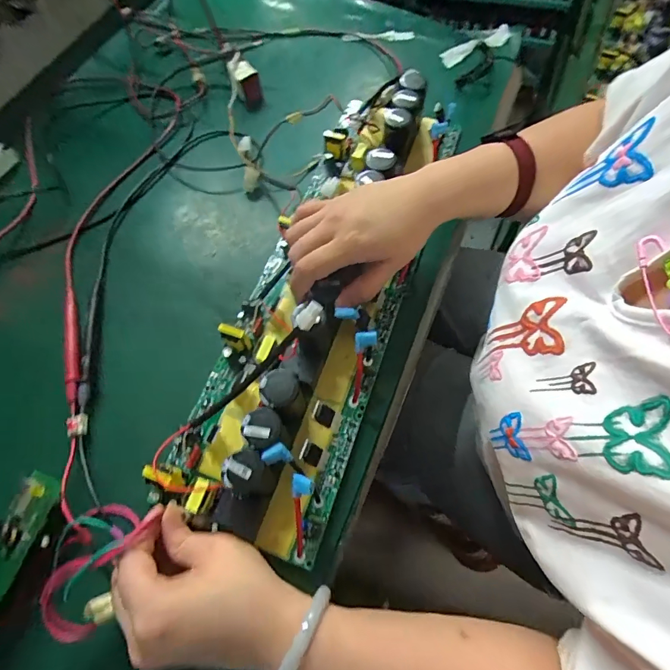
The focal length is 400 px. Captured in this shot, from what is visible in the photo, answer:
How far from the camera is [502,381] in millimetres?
273

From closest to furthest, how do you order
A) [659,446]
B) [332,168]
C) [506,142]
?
1. [659,446]
2. [506,142]
3. [332,168]

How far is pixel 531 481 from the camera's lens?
0.248 meters

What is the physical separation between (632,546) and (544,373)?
0.097 metres

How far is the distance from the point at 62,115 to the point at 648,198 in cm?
60.1

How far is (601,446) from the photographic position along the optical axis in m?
0.196

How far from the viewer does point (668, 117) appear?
0.734 ft

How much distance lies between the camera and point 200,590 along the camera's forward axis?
0.787 ft

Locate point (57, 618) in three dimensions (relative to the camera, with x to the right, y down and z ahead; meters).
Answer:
(-0.176, 0.180, 0.258)

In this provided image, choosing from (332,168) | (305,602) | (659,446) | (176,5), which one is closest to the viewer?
(659,446)

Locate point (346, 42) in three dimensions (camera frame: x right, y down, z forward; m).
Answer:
(0.015, -0.392, 0.530)

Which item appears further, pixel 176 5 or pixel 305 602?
pixel 176 5

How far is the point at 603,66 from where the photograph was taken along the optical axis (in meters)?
0.654

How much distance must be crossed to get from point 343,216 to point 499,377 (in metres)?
0.168

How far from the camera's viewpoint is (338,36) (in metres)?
0.536

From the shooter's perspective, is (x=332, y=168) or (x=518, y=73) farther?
(x=518, y=73)

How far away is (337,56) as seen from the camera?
1.731ft

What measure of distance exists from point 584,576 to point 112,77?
69.4 cm

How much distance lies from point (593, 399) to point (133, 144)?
22.36 inches

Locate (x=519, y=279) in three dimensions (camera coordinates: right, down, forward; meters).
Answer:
(0.136, -0.041, 0.290)

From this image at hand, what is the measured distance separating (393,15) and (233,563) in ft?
2.182

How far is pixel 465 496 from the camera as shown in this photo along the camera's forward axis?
19.52 inches

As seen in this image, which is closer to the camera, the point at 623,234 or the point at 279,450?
the point at 623,234
